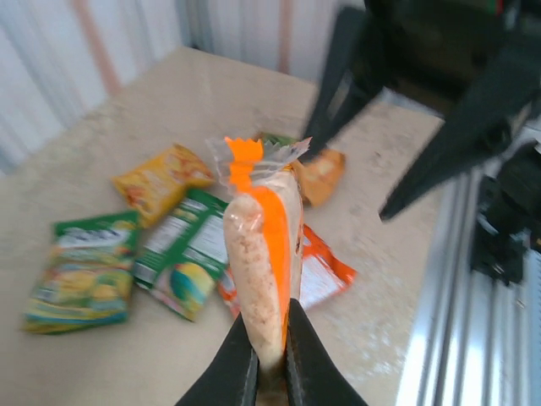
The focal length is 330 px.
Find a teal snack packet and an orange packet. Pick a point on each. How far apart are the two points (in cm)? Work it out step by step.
Teal snack packet: pixel (181, 262), depth ≈ 43.9 cm
Orange packet: pixel (325, 277), depth ≈ 43.5 cm
Gap in the image plane ≈ 19.3 cm
Depth gap = 43.9 - 43.5 = 0.4 cm
Distance = √(gap in the image plane² + depth gap²) = √(19.3² + 0.4²) = 19.3 cm
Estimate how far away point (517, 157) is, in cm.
44.1
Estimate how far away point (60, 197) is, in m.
0.544
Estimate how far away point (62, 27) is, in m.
0.579
